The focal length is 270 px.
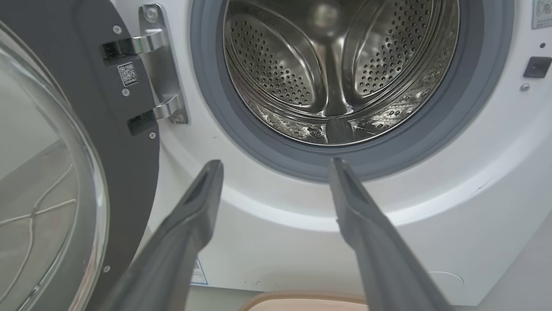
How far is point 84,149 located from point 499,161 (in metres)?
0.437

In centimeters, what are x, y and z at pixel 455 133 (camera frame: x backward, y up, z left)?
(-32.5, 2.7, -22.0)

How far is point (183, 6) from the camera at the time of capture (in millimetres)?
288

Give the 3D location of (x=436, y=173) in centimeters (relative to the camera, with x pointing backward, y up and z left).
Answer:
(-36.6, -2.5, -21.9)

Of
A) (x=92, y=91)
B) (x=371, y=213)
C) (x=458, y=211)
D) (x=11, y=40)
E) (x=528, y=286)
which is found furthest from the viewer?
(x=528, y=286)

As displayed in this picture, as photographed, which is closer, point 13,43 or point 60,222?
point 13,43

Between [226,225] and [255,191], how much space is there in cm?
7.8

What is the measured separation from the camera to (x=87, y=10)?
22.3 cm

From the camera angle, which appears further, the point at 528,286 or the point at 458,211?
the point at 528,286

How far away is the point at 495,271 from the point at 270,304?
0.383m

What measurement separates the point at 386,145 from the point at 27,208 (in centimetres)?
41.2

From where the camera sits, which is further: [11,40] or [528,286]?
[528,286]

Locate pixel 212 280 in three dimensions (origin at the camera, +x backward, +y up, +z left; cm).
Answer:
(-55.3, -25.4, 12.9)

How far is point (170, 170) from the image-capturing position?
39.2cm

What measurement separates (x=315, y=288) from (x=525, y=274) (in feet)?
1.591

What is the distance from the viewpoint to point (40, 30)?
198 mm

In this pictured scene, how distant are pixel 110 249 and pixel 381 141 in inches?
14.89

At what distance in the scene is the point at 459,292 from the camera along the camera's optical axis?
0.485m

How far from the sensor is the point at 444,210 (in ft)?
1.218

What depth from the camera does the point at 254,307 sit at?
0.421 metres

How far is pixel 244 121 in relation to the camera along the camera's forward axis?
371 millimetres

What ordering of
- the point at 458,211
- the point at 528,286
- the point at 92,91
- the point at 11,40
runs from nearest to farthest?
the point at 11,40, the point at 92,91, the point at 458,211, the point at 528,286

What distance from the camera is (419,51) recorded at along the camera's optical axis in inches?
25.96
